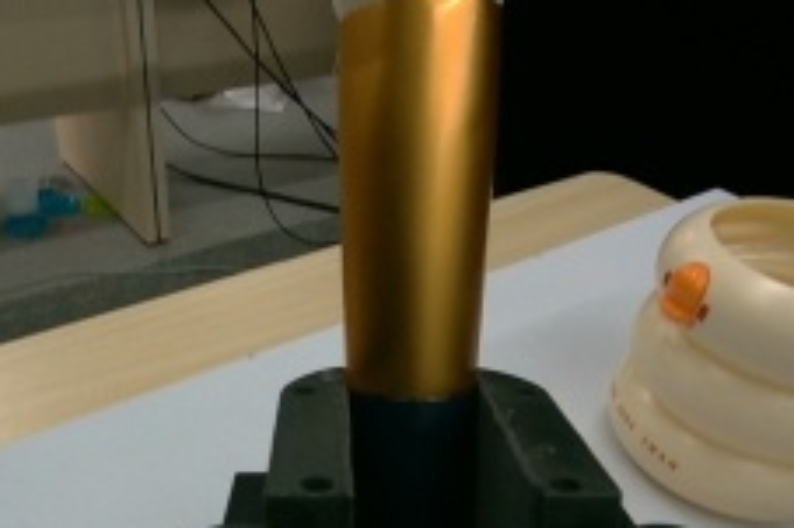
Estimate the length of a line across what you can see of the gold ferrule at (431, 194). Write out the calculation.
Physical size ≈ 1.6 cm
Endpoints: (344, 194), (487, 194)
Size in pixels = 487 − 344 = 143 px
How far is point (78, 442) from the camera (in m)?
0.308
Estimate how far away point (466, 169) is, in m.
0.081
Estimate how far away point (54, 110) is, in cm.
147.8
